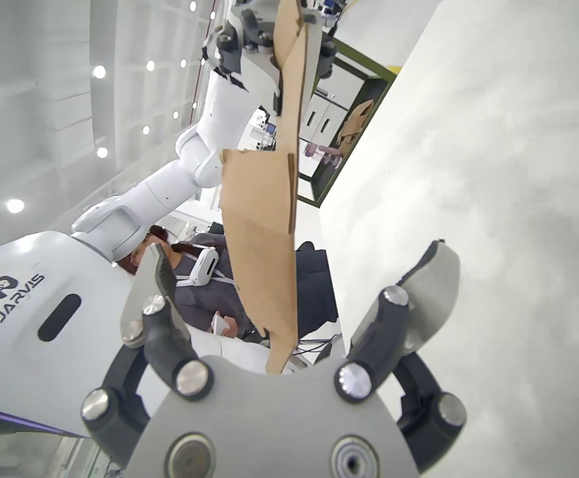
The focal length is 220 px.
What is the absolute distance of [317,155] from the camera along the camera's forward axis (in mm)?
1209

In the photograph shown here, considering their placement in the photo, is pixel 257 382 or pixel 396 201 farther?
pixel 396 201

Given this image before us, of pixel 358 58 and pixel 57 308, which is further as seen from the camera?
pixel 358 58

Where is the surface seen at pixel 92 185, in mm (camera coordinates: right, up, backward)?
(-4111, 1019, -4583)

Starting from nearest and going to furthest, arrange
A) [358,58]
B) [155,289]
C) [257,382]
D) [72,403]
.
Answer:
[257,382] → [155,289] → [72,403] → [358,58]

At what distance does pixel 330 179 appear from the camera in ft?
3.64

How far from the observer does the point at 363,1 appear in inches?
109.23

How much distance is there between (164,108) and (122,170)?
77.92 inches

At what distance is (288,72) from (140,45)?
20.285ft

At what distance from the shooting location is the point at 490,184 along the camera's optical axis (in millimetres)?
227

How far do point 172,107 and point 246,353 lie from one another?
7.07 metres

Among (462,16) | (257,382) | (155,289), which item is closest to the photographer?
(257,382)

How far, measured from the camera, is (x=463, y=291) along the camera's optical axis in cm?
22.4

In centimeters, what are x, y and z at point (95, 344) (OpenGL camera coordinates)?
(-26.6, -16.2, -29.7)

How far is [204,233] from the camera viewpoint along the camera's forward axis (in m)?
1.07

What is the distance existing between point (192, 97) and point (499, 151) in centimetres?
776.2

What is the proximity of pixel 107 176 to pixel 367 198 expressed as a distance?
20.188ft

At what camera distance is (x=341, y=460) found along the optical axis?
0.145 ft

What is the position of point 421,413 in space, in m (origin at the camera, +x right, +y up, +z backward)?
(0.047, -0.060, -0.065)

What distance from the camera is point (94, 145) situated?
4265 mm

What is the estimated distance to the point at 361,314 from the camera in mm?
375

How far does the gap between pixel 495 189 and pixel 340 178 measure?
0.45 meters

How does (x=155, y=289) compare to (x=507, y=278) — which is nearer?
(x=155, y=289)
